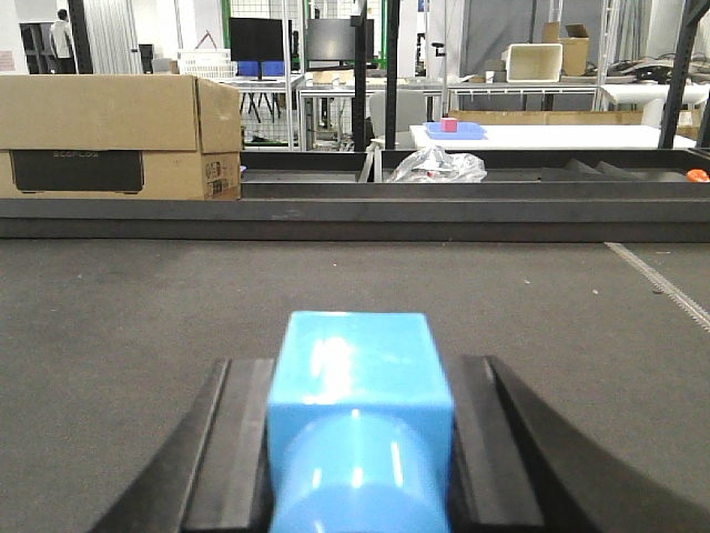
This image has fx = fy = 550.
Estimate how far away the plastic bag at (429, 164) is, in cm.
170.2
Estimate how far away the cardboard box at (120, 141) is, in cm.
98.2
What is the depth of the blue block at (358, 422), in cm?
8.6
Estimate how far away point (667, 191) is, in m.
1.226
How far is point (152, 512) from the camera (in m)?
0.075
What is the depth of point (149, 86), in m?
0.961
